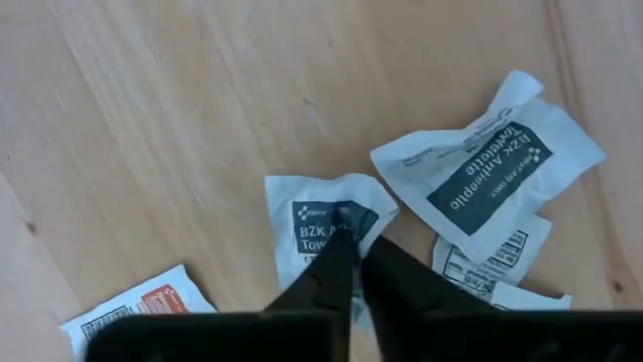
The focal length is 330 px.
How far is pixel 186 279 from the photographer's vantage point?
12.0 cm

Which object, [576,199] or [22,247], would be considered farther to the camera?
[22,247]

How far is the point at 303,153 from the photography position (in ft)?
0.353

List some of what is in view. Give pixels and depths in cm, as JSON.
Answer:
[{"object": "bigger sachet", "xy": [487, 166], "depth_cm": 10.2}]

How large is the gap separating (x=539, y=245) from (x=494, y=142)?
0.126 ft

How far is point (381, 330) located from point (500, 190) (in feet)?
0.192

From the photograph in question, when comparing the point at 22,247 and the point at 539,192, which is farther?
the point at 22,247

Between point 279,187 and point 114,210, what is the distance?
2.46 inches

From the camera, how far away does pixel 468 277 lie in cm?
11.0

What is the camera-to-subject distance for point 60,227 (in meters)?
0.120

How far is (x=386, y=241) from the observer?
9.3 cm

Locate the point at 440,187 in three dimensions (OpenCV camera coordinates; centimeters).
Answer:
(3.7, 0.1, 10.4)

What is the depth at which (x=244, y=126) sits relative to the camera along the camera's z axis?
0.107 metres

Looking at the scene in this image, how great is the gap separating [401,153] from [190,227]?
0.254 ft

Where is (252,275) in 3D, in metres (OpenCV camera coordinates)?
(-0.026, 0.033, 0.118)

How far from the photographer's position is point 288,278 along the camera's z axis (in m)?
0.115

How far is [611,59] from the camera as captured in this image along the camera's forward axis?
0.094m
